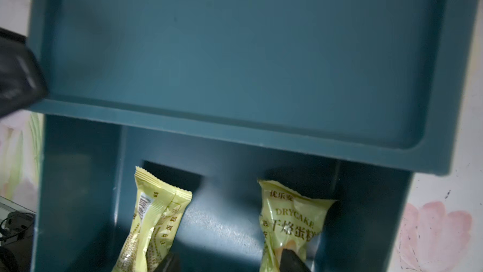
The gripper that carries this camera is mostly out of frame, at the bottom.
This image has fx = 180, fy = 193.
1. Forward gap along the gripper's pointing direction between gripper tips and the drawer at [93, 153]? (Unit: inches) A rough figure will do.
2 inches forward.
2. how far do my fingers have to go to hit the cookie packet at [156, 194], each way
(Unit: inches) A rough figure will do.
Approximately 2 inches to the left, 0 inches up and 2 inches forward.
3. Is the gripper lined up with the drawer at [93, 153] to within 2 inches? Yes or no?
No
